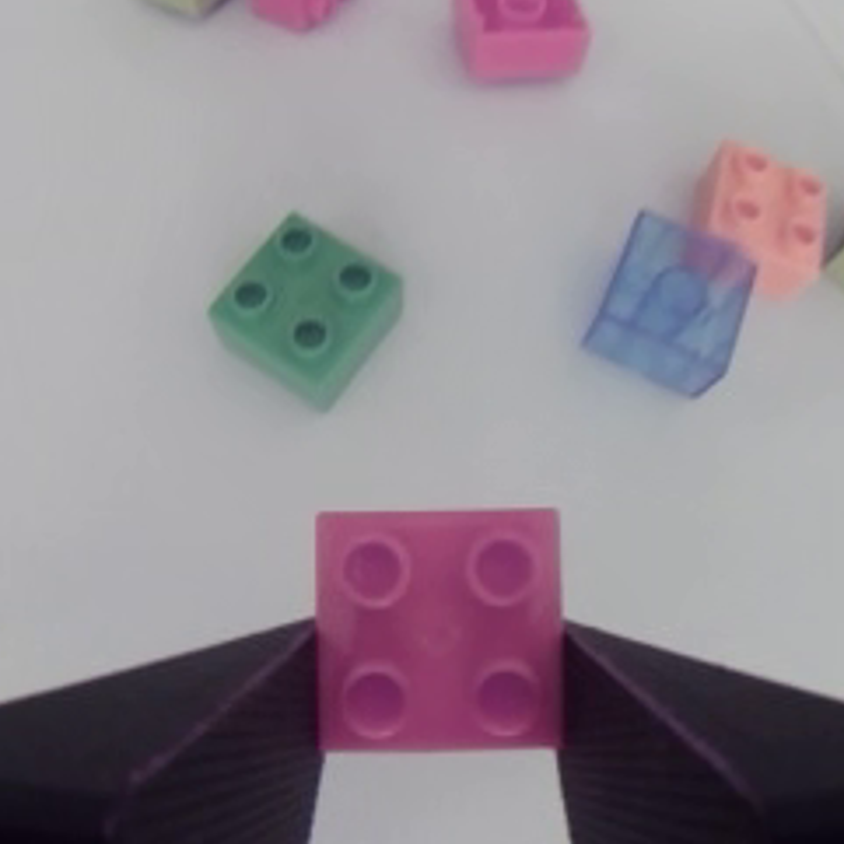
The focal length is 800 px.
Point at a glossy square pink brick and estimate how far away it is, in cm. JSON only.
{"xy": [439, 579], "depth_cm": 9.7}
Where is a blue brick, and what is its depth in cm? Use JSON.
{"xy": [667, 327], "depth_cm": 17.1}
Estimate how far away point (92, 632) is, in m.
0.162
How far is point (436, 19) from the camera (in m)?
0.218
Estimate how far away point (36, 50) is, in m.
0.206
